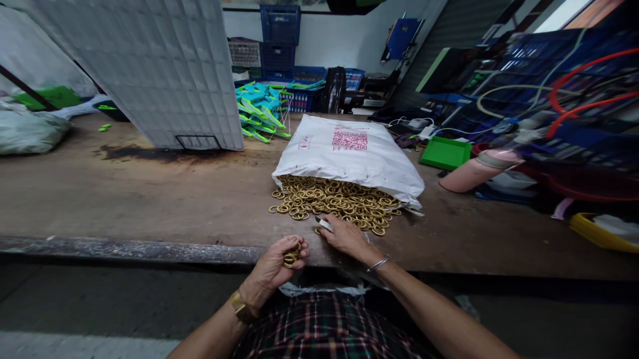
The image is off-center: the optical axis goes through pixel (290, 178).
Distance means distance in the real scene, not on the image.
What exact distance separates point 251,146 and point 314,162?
38.0 centimetres

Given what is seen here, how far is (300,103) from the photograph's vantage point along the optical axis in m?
1.289

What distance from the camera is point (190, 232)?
1.230 feet

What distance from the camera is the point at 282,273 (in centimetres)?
27.2

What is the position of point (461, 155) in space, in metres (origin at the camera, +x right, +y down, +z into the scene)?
(0.731, -0.131, 0.665)

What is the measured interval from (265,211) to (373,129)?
2.786 feet

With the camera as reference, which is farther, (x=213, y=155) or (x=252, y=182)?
(x=213, y=155)

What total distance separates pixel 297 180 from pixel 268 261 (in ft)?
0.982

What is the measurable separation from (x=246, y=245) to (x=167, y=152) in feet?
2.045

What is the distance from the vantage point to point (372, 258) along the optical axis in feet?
0.893

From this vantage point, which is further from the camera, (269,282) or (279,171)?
(279,171)

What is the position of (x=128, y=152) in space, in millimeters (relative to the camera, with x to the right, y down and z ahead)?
(-674, -143, 643)

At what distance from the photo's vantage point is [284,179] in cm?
48.6

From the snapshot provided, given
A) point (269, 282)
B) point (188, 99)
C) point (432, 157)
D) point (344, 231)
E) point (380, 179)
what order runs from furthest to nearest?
point (432, 157) > point (188, 99) > point (380, 179) > point (344, 231) > point (269, 282)

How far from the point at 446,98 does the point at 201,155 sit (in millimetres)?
1120

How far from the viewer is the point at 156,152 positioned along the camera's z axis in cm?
65.2

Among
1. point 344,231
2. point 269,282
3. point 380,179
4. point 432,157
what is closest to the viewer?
point 269,282

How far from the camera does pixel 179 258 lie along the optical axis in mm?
328

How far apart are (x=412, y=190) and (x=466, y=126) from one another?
0.844m

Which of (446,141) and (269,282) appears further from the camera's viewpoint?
(446,141)

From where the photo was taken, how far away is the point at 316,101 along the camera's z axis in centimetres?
124.3

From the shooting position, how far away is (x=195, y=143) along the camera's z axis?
0.644m

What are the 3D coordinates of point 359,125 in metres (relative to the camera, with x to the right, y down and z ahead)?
(0.405, -0.426, 0.923)
